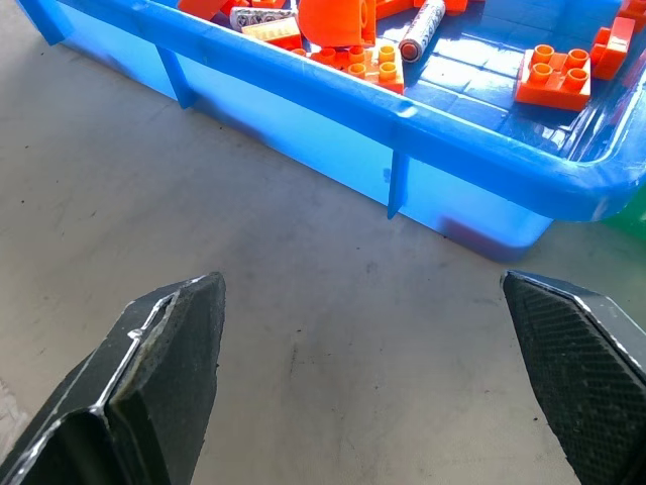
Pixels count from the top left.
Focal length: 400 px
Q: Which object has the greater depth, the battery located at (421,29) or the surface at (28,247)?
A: battery located at (421,29)
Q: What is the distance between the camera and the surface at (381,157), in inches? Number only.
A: 6.2
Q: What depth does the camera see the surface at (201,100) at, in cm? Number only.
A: 21.3
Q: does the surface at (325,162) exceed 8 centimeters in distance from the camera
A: yes
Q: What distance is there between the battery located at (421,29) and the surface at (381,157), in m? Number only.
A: 0.104
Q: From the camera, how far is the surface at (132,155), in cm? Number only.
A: 20.5
